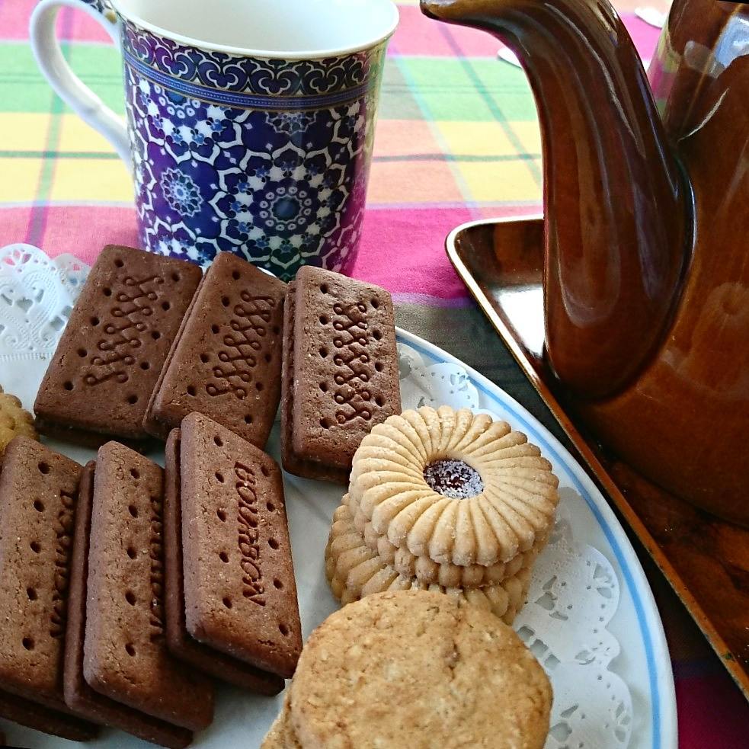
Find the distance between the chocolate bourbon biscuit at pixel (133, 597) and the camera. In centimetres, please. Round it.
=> 26 centimetres.
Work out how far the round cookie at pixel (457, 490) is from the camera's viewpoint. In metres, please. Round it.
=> 0.28 metres.
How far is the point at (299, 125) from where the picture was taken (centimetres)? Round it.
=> 31 centimetres.
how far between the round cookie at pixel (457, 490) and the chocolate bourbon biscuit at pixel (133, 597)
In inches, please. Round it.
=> 3 inches.
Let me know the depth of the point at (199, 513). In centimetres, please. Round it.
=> 27 centimetres.
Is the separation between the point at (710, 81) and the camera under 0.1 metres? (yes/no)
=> No.
